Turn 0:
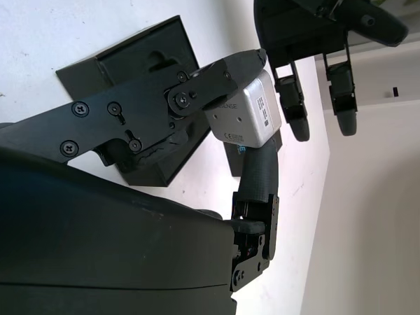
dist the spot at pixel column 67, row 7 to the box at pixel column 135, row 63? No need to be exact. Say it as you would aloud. Six centimetres
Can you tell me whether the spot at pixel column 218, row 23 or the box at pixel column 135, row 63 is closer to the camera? The box at pixel column 135, row 63
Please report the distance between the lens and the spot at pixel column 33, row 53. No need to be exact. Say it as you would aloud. Fifteen centimetres
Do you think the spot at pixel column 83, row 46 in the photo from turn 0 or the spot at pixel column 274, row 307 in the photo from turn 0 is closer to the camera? The spot at pixel column 83, row 46 in the photo from turn 0
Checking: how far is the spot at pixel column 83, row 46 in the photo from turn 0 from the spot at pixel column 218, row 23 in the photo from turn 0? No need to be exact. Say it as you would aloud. Eighteen centimetres
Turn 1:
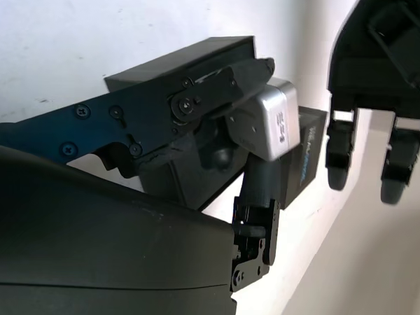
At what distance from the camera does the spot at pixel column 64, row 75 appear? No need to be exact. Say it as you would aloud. Thirteen centimetres
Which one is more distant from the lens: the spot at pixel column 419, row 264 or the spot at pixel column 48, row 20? The spot at pixel column 419, row 264
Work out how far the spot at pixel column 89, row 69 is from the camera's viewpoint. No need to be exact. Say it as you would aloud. Thirteen centimetres
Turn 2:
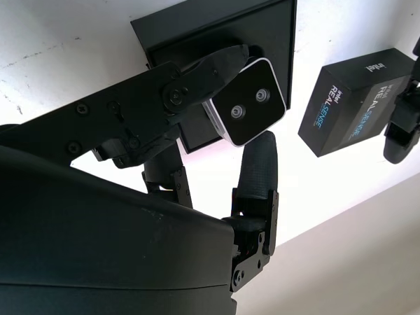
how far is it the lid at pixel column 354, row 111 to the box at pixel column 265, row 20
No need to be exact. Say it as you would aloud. Fourteen centimetres
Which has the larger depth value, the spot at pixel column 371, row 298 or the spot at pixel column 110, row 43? The spot at pixel column 371, row 298
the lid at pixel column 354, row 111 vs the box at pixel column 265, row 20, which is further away The lid
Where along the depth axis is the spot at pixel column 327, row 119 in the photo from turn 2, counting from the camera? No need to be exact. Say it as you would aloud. Twenty-five centimetres
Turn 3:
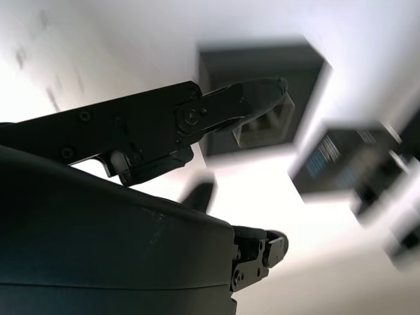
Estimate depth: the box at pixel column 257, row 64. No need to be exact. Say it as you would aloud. Eighteen centimetres
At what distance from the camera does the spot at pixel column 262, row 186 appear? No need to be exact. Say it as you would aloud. Thirty-five centimetres
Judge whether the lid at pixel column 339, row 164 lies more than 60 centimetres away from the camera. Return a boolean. False
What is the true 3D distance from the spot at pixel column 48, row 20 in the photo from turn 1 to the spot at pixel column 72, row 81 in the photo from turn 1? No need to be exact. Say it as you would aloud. Three centimetres
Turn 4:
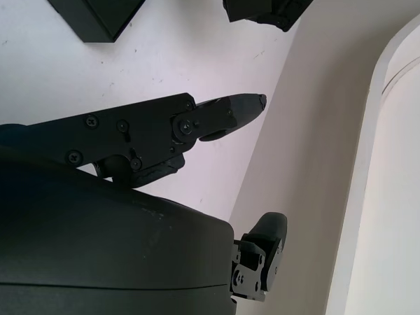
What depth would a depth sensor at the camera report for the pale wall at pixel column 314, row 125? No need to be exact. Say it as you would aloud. Seventy-five centimetres
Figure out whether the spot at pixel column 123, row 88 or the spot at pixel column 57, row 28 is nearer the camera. The spot at pixel column 57, row 28
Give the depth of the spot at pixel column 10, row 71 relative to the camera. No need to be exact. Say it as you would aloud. Twenty centimetres
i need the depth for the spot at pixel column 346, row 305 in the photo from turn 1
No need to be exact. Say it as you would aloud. Sixty-two centimetres
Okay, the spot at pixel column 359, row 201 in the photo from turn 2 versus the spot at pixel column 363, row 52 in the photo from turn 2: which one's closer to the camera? The spot at pixel column 363, row 52 in the photo from turn 2
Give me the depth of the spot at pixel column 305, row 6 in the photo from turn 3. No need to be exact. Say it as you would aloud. Nineteen centimetres
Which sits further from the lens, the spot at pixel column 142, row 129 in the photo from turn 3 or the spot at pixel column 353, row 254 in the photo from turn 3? The spot at pixel column 353, row 254 in the photo from turn 3
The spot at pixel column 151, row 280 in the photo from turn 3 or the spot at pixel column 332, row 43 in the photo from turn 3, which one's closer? The spot at pixel column 151, row 280 in the photo from turn 3
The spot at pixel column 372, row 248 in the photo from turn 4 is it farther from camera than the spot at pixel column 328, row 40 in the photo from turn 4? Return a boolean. False
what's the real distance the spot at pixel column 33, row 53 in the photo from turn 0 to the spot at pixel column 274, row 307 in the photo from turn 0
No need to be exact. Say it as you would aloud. Forty-five centimetres
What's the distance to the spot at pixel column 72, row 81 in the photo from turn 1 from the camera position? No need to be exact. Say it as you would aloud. Thirteen centimetres
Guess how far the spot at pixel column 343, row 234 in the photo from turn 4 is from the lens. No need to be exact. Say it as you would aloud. Sixty-two centimetres
